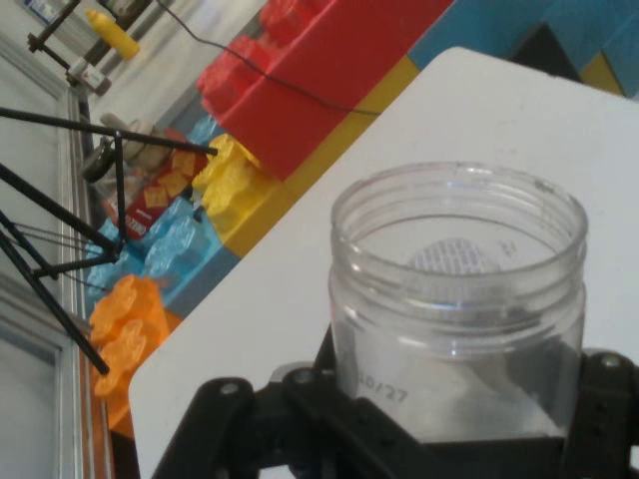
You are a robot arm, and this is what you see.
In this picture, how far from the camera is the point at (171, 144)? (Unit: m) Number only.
1.08
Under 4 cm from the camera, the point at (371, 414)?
no
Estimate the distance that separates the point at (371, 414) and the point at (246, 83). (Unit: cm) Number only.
84
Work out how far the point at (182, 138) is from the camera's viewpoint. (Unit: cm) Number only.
115
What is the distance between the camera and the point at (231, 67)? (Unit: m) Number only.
0.90
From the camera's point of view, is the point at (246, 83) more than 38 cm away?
yes
